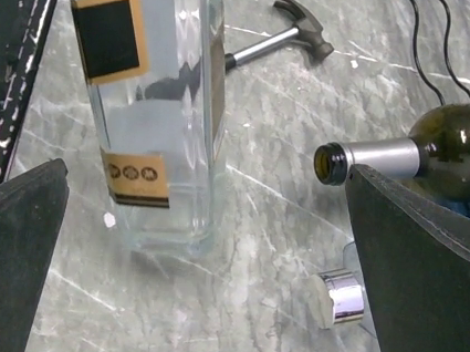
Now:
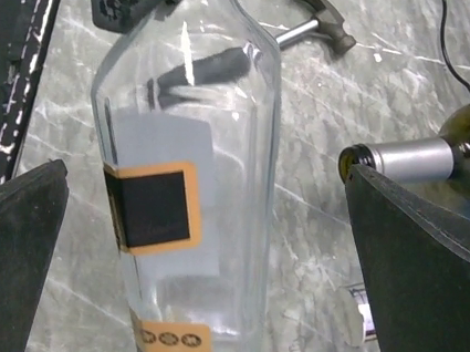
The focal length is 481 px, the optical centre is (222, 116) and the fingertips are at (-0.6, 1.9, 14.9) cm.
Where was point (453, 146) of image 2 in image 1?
[420, 146]
